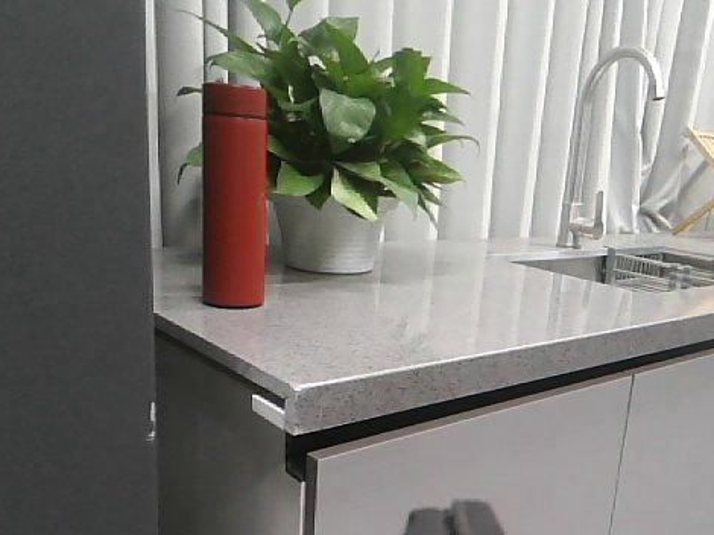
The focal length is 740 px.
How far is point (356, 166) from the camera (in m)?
1.032
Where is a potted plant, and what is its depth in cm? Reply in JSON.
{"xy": [333, 145], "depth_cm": 100.1}
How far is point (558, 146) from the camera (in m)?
1.758
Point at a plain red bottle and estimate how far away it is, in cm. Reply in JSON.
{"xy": [236, 196], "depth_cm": 82.0}
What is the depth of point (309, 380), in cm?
64.8
